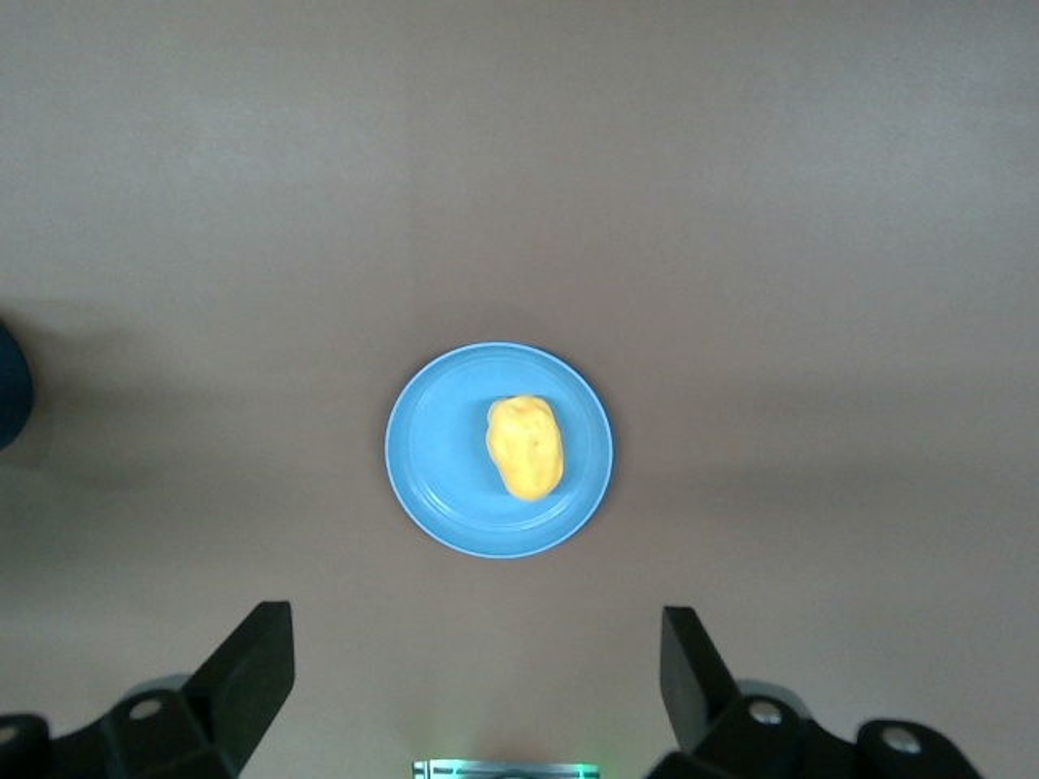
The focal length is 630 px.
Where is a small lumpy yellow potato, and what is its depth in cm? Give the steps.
Position in the image: (525, 442)
Endpoints: (513, 398), (538, 499)
Size in pixels = √((538 - 513)² + (499 - 398)²) = 104 px
Real size ≈ 8.6 cm
Distance from the camera = focal length × real size / size in pixels = 630 × 8.6 / 104 = 52.1 cm
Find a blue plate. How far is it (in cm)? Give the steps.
Position in the image: (445, 479)
Endpoints: (385, 450), (611, 450)
Size in pixels = 611 - 385 = 226 px
Real size ≈ 19.8 cm
Distance from the camera = focal length × real size / size in pixels = 630 × 19.8 / 226 = 55.2 cm
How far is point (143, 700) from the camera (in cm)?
10.7
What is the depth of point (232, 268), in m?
0.539
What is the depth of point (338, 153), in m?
0.514
